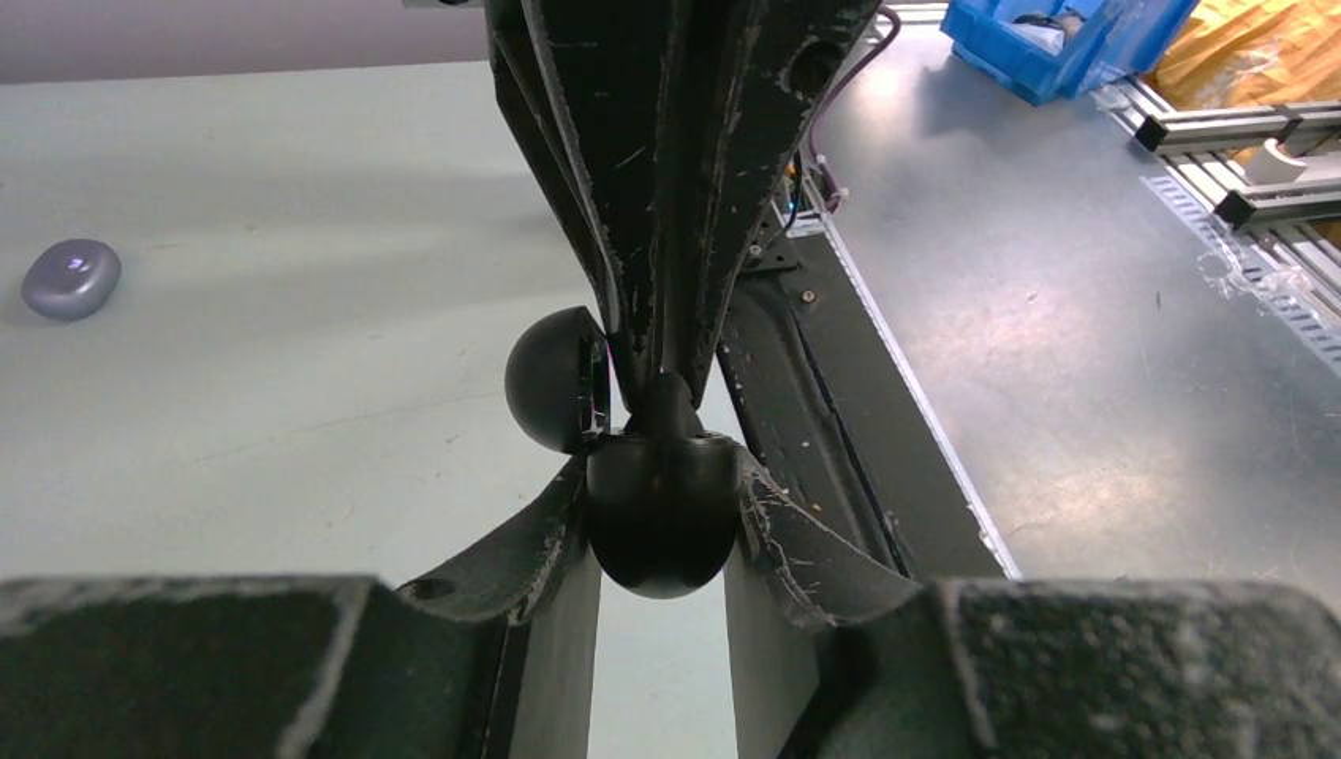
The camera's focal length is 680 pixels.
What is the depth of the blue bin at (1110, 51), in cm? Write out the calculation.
True span: about 23.5 cm
Opposite edges: (955, 52), (1163, 52)
Span in pixels = 1163 - 955 = 208 px
Depth = focal length * true span / span in pixels = 680 * 23.5 / 208 = 76.8 cm
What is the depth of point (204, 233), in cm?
52.2
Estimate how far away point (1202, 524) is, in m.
0.428
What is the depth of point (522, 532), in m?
0.097
